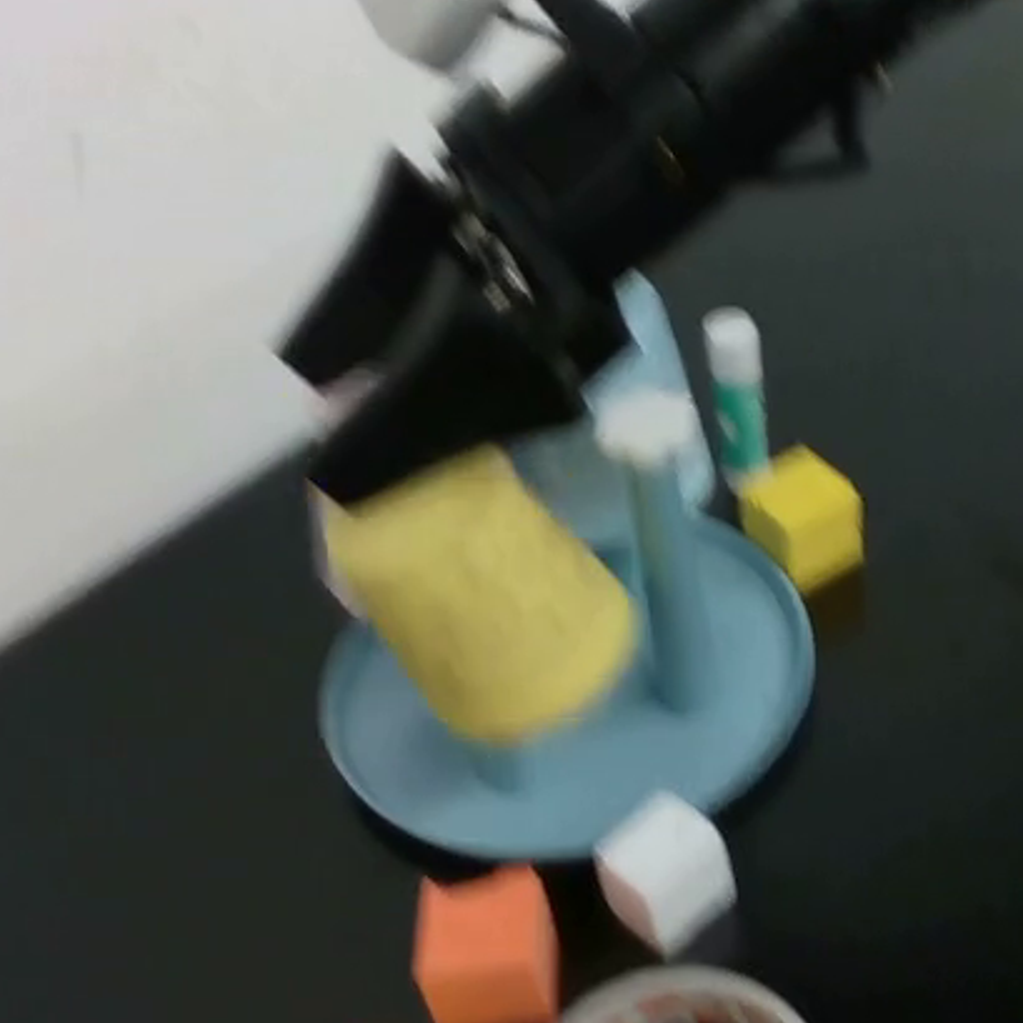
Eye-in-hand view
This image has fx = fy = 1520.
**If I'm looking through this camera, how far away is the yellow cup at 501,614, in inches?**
Roughly 18.9 in.

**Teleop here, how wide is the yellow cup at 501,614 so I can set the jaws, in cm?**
Roughly 6.7 cm.

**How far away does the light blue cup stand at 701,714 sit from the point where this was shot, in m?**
Roughly 0.604 m.

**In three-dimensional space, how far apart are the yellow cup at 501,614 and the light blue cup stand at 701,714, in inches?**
Roughly 5.7 in.

